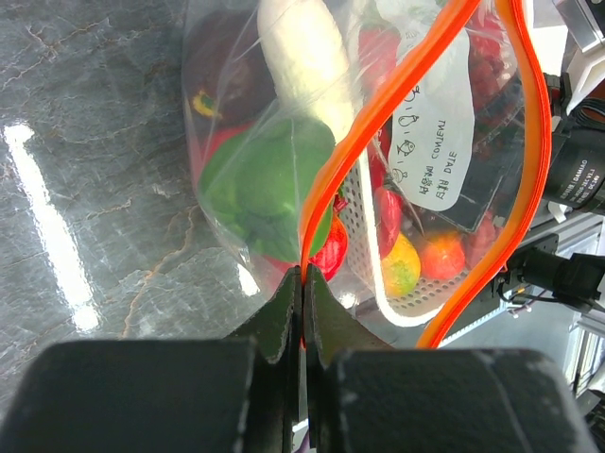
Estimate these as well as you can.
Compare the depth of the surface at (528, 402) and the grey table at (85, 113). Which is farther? The farther one is the grey table at (85, 113).
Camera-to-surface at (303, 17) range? Roughly 8.5 inches.
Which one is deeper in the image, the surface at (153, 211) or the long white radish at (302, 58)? Looks like the surface at (153, 211).
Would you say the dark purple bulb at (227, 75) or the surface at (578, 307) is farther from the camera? Probably the surface at (578, 307).
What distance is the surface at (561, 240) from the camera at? That's 29.0 inches.
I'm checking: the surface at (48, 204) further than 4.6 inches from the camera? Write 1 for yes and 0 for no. 1
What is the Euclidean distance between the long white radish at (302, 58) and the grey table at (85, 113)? Around 6.7 inches.
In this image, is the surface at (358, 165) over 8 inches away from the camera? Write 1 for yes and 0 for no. 1
